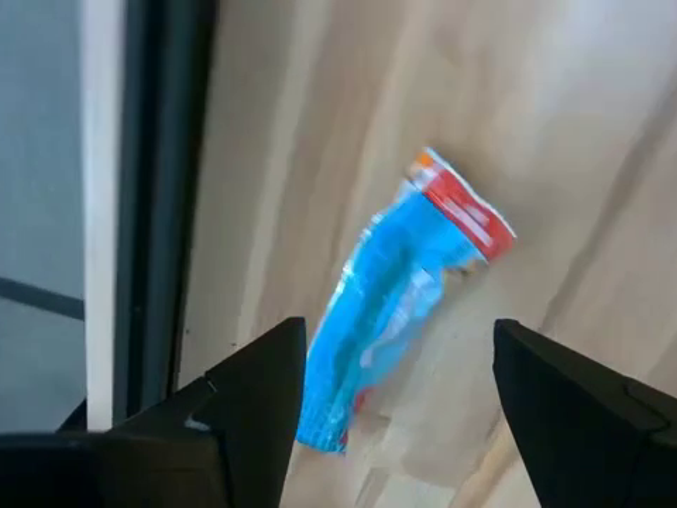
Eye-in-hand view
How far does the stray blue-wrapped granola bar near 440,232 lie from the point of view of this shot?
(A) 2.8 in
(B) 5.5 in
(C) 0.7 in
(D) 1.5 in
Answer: B
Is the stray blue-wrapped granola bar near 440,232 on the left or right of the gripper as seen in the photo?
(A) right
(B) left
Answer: A
